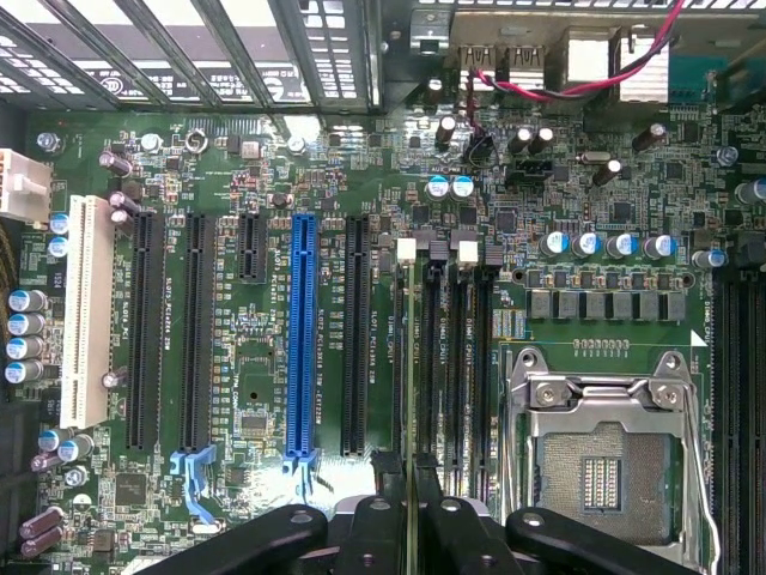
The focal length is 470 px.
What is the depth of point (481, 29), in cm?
16.0
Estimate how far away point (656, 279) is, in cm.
18.4
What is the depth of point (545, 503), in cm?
17.8
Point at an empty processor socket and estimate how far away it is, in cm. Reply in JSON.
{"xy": [597, 467], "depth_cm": 17.9}
